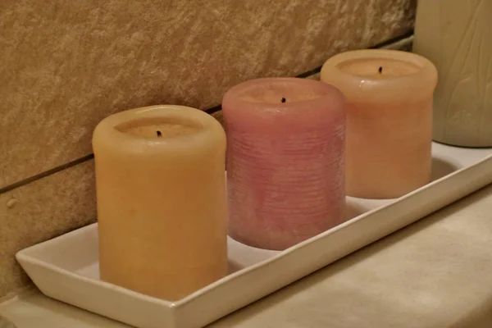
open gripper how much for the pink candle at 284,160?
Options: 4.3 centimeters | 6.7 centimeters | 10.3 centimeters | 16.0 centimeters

6.7 centimeters

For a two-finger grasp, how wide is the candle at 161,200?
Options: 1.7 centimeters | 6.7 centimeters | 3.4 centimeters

6.7 centimeters

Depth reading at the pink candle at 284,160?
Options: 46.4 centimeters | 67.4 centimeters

67.4 centimeters

